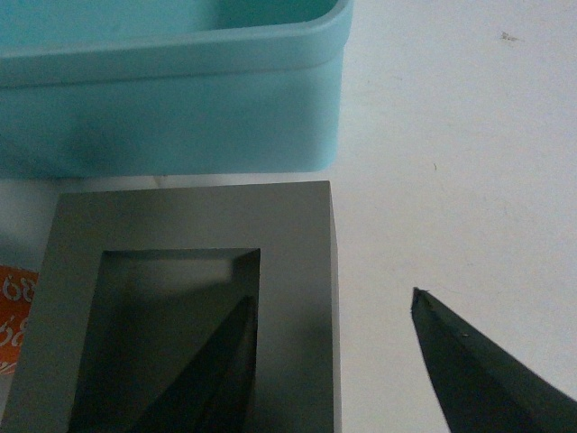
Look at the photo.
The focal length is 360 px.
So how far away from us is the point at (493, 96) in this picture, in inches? About 7.8 in
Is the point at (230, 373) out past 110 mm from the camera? No
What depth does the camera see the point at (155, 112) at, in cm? About 14.2 cm
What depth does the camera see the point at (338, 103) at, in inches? About 5.7 in
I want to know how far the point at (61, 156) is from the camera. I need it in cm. About 18.9 cm
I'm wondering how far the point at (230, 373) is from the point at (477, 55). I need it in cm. About 22.2 cm
